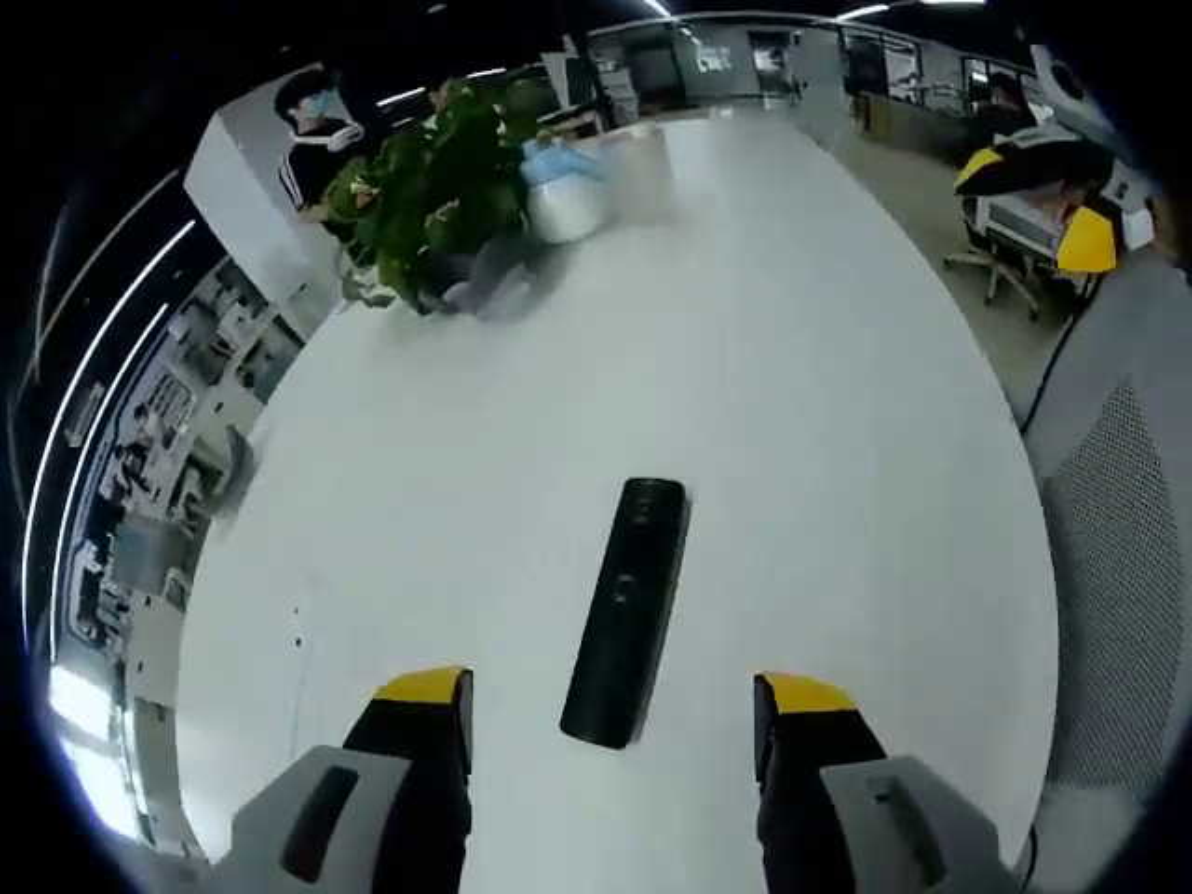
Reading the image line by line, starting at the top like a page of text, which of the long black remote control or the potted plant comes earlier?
the potted plant
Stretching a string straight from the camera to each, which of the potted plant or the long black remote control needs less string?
the long black remote control
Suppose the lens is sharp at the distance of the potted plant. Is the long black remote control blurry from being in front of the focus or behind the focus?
in front of the focus
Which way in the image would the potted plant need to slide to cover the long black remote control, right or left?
right
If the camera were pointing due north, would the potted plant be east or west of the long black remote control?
west
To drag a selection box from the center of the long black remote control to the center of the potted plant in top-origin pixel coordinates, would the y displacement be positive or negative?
negative
